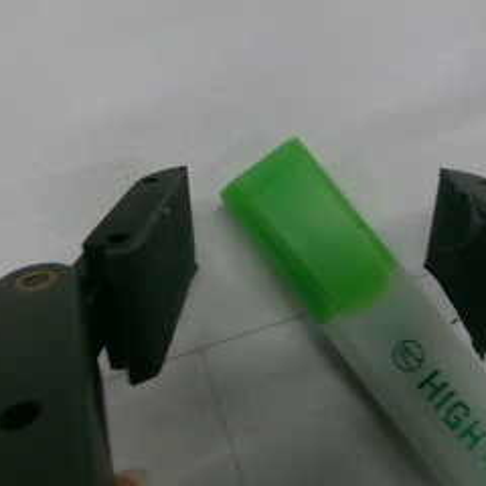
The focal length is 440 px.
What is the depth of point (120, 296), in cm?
7.2
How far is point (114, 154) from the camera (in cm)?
11.2
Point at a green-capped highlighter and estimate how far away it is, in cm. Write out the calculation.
Position in the image: (361, 304)
Edges: (354, 370), (431, 308)
Size in pixels = √((431 − 354)² + (370 − 308)²) = 99 px
Real size ≈ 2.3 cm
Depth = focal length × real size ÷ size in pixels = 440 × 2.3 ÷ 99 = 10.2 cm
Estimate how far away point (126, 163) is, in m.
0.11
